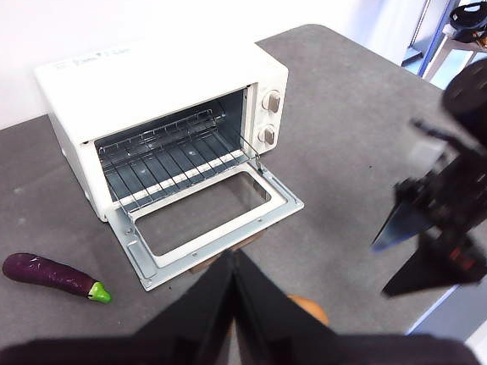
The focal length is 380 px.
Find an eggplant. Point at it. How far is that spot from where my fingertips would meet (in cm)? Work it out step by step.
Where the fingertips would meet: at (235, 276), depth ≈ 12.3 cm
Eggplant: at (24, 268), depth ≈ 55.6 cm
Ahead = object depth − fingertip depth = 55.6 − 12.3 = 43.3 cm
Right of the fingertips ≈ -30.0 cm
Down from the fingertips ≈ 9.1 cm
Distance = √(ahead² + right² + down²) = √(43.3² + (-30.0)² + 9.1²) = 53.5 cm
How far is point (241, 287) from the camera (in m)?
0.102
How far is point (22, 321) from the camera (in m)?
0.541
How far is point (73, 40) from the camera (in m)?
0.788
